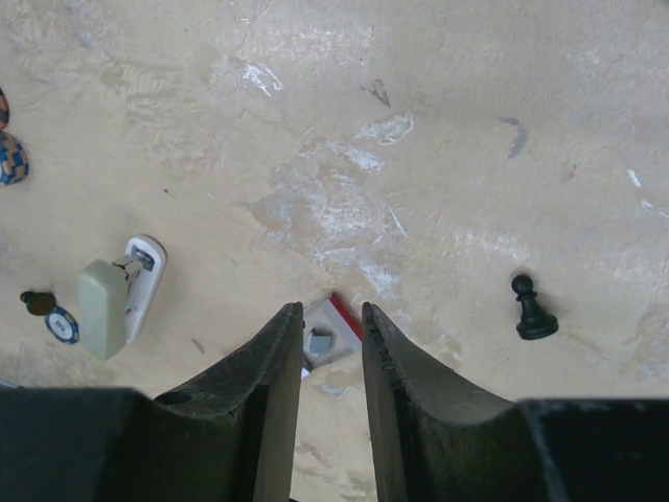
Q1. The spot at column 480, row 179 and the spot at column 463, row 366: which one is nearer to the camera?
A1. The spot at column 480, row 179

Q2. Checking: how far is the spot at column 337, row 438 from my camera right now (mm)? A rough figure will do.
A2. Approx. 343 millimetres

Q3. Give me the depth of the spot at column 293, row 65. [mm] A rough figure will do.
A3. Approx. 240 millimetres

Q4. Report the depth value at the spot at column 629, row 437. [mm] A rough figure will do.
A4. Approx. 32 millimetres

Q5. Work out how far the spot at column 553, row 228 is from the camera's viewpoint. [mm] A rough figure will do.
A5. Approx. 227 millimetres

